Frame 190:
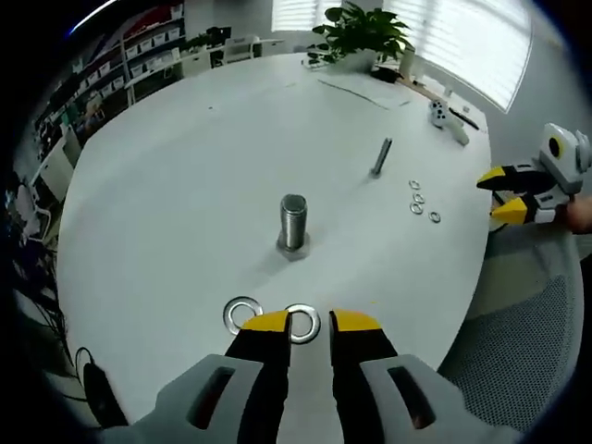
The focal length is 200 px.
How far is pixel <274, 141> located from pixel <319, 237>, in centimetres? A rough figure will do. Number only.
18
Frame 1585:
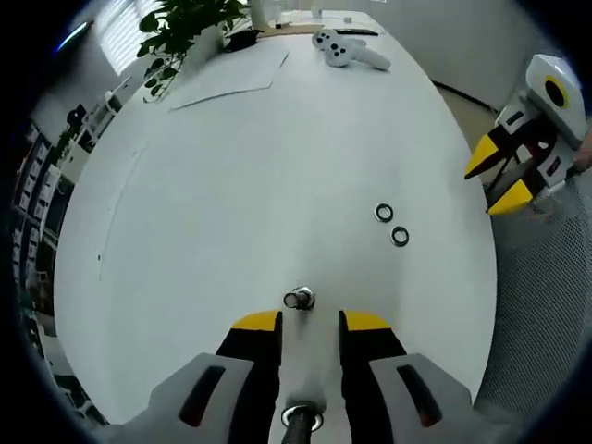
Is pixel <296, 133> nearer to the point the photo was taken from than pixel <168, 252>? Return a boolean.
False
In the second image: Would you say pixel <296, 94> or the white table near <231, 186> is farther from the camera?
pixel <296, 94>
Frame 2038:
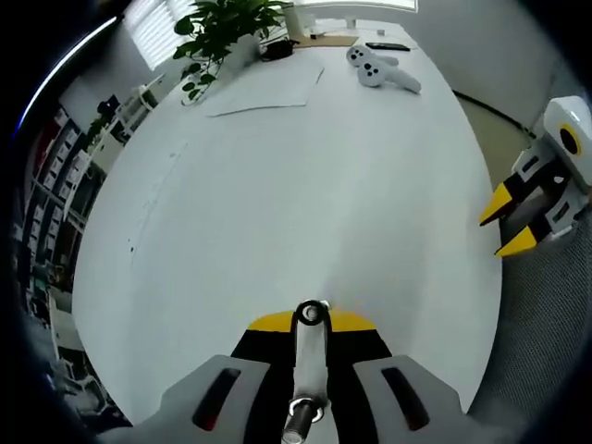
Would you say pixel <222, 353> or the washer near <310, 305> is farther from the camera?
pixel <222, 353>
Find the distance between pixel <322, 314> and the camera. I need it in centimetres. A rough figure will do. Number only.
12
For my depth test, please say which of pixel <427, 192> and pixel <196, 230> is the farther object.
pixel <196, 230>
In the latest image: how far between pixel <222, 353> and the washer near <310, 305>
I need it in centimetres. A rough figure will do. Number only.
15
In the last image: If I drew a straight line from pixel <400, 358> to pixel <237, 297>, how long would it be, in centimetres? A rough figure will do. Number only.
19
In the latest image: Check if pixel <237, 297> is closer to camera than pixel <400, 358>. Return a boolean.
False
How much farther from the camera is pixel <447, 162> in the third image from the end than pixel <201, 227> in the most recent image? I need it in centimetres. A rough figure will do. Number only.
6
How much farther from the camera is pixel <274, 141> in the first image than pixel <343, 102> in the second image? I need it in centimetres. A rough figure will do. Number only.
4
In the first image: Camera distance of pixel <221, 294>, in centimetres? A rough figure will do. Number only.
16
